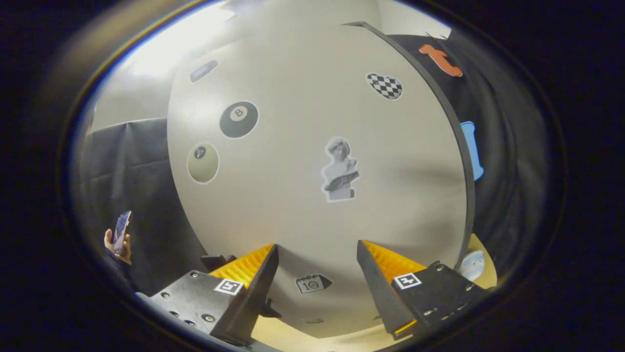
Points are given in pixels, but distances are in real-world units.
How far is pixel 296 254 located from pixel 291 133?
0.421 feet

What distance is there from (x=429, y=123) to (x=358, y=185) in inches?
4.82

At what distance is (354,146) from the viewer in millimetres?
135

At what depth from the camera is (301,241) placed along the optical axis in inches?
5.42

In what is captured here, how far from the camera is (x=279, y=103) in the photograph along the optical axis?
0.129 meters

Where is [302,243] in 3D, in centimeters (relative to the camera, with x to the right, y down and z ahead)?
(-1.3, 6.4, 13.8)

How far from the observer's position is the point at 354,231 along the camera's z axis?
13.9 cm

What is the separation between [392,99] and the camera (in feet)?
0.442

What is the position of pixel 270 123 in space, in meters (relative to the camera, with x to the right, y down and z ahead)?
(-0.041, -0.060, 0.130)

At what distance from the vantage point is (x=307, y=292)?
142mm

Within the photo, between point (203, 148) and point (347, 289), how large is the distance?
0.234 meters

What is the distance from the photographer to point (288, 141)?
0.434 feet

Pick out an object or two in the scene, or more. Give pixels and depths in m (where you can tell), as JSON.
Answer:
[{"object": "counter", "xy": [293, 337]}, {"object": "cabinet door", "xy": [313, 146], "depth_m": 0.134}]

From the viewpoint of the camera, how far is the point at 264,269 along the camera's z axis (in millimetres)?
95

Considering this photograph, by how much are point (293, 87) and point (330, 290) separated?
25.2 cm
